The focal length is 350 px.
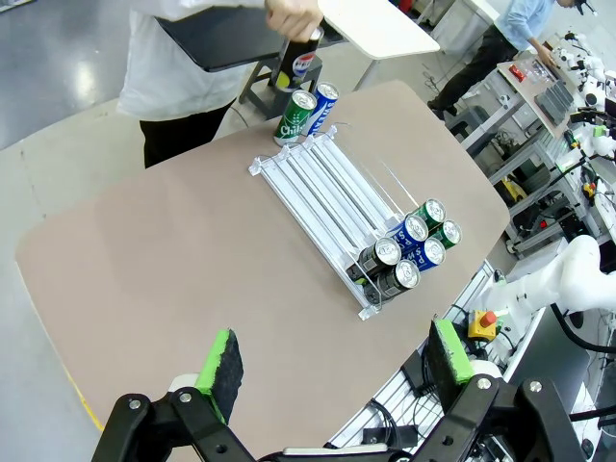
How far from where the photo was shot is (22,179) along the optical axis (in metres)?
1.258

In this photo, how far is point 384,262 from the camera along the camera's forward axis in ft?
1.877

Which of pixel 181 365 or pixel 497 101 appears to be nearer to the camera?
pixel 181 365

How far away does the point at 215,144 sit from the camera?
68.7 centimetres

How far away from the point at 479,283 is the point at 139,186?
1.008 meters

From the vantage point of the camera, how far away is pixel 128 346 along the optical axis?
481mm

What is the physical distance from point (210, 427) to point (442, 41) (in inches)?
162.97

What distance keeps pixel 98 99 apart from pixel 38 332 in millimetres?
1252

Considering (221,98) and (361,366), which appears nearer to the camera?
(361,366)

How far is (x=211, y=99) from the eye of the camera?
81.2 centimetres

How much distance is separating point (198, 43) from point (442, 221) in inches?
22.84

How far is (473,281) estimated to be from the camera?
1.019 metres

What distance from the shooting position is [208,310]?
55.5 centimetres

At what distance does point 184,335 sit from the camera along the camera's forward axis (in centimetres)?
52.3

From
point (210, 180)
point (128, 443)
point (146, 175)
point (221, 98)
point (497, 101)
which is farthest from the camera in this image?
point (497, 101)

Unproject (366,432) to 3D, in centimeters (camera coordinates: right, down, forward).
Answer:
(13.5, 45.4, 70.1)

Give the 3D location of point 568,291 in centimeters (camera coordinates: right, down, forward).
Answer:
(63.8, 14.0, 67.5)

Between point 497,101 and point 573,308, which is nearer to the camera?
point 573,308

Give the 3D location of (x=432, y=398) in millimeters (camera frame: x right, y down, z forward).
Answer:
(324, 426, 792)

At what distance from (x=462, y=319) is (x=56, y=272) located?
1.012m

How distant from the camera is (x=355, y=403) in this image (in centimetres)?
58.0

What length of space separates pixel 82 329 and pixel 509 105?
2323 millimetres

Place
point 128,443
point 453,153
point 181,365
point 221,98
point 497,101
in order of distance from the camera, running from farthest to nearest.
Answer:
point 497,101 > point 453,153 > point 221,98 > point 181,365 > point 128,443
